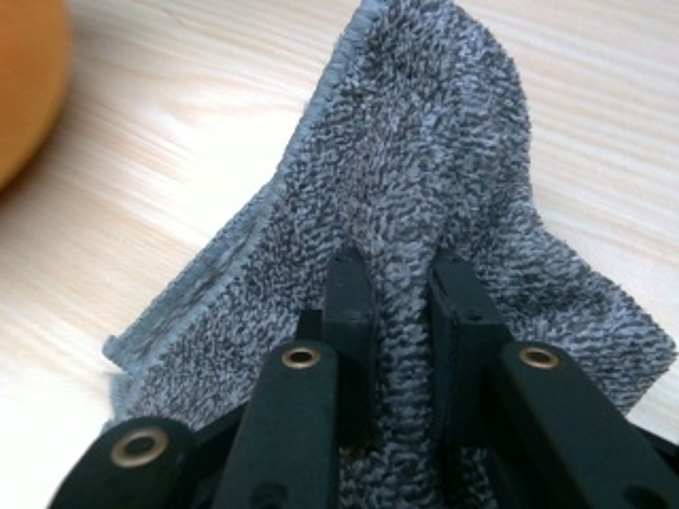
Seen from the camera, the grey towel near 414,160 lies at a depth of 3.8 in.
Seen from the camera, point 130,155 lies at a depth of 7.7 in.
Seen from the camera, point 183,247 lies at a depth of 6.8 in.
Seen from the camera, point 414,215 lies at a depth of 3.7 in.
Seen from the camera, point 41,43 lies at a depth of 6.7 in.
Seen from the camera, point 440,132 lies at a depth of 3.9 in.
